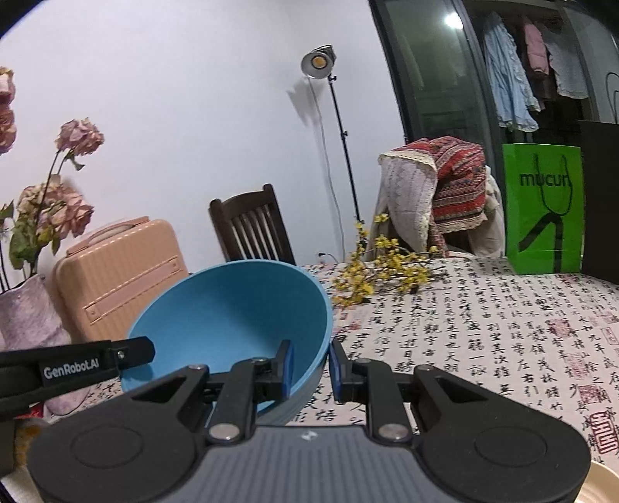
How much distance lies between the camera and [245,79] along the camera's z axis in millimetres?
1183

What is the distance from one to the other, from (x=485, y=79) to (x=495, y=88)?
0.69 m

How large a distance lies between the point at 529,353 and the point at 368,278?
354 mm

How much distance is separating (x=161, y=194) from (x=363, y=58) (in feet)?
5.47

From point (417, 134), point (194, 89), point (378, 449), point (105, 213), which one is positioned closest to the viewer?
point (378, 449)

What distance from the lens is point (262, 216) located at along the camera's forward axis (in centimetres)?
126.1

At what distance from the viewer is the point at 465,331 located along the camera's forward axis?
0.40 metres

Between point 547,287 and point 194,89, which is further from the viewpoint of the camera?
point 194,89

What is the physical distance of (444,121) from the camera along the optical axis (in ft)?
5.48

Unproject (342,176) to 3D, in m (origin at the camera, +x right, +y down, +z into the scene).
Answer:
(0.211, -0.685, 1.836)

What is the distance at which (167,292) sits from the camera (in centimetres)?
21.0

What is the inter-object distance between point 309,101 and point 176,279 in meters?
1.63

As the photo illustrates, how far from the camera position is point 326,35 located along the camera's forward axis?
4.973ft

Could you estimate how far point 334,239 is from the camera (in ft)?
6.75

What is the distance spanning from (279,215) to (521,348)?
3.845 ft

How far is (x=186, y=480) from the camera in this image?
0.04 metres

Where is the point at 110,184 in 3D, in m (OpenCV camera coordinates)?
(-0.567, -0.267, 0.640)

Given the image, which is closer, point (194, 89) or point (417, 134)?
point (194, 89)

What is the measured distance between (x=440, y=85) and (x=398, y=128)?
1.663 feet

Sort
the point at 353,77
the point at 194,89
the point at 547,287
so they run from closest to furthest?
the point at 547,287
the point at 194,89
the point at 353,77

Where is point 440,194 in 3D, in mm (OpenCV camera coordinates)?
(511, -334, 1021)

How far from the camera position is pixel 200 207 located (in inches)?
38.18
